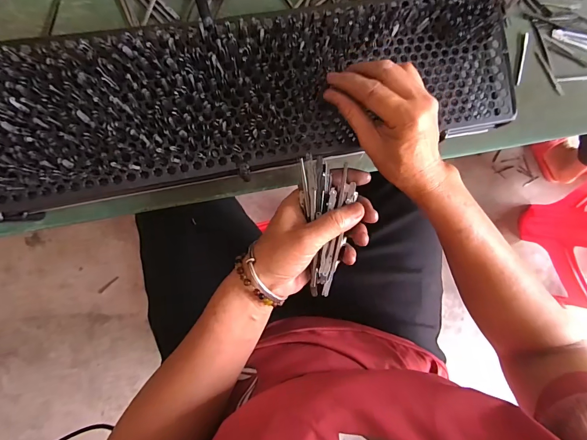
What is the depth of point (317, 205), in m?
0.28
